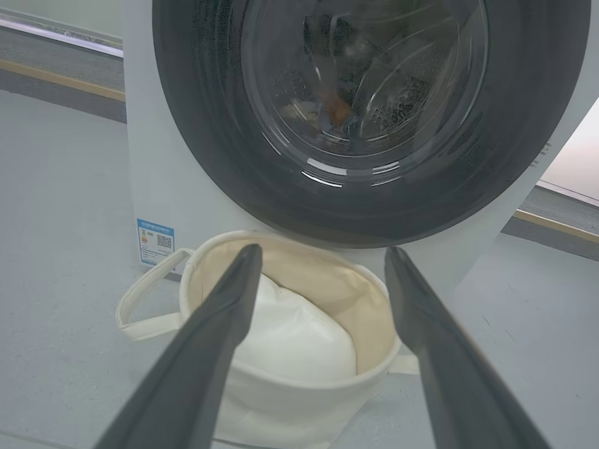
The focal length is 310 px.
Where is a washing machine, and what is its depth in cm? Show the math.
Pixel: (379, 155)
Opposite edges: (129, 149), (560, 149)
Size in pixels = 560 - 129 = 431 px
True size ≈ 62.3 cm
Distance = focal length × true size / size in pixels = 310 × 62.3 / 431 = 44.8 cm
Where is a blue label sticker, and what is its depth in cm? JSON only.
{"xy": [157, 236], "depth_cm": 58.2}
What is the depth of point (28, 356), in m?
0.474
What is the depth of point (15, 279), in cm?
56.8
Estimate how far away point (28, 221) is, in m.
0.686
